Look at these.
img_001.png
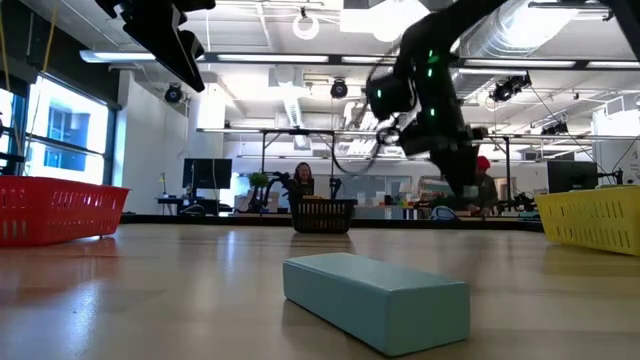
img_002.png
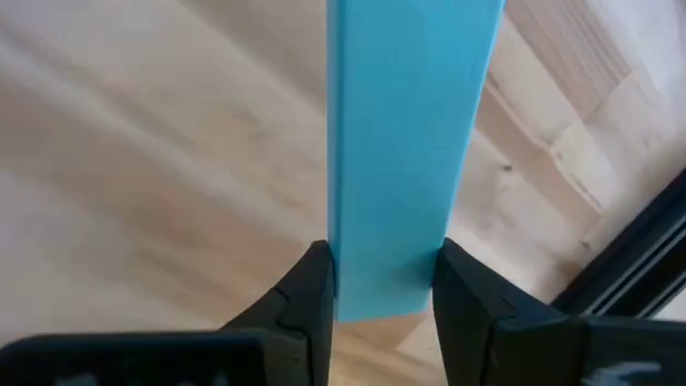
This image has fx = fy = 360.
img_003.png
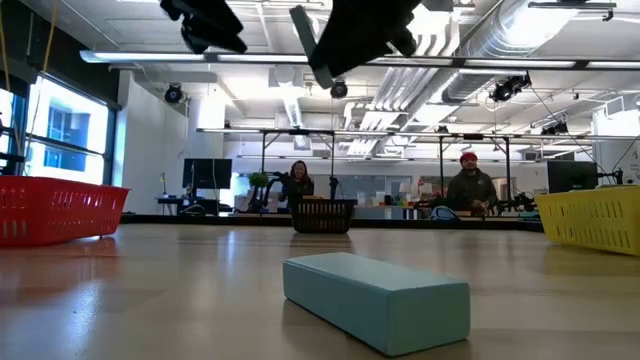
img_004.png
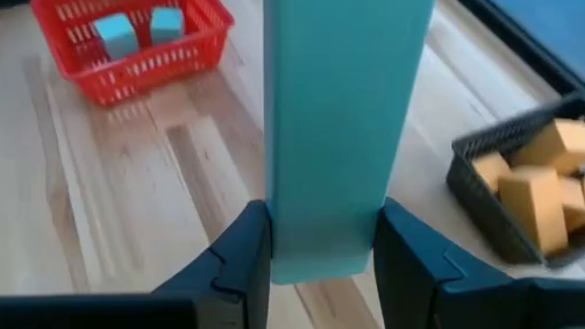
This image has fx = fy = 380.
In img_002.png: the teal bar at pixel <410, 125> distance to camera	7.2 centimetres
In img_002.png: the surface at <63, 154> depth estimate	13.8 centimetres
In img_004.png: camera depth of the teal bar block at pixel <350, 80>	7.1 centimetres
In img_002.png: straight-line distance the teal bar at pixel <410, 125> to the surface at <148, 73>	11.0 centimetres
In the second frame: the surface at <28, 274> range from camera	15.3 centimetres
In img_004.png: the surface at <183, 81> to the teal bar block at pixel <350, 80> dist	33.2 centimetres
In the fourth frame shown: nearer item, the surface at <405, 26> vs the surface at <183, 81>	the surface at <405, 26>
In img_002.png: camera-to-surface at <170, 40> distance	13.2 centimetres
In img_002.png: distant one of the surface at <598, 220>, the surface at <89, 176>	the surface at <598, 220>
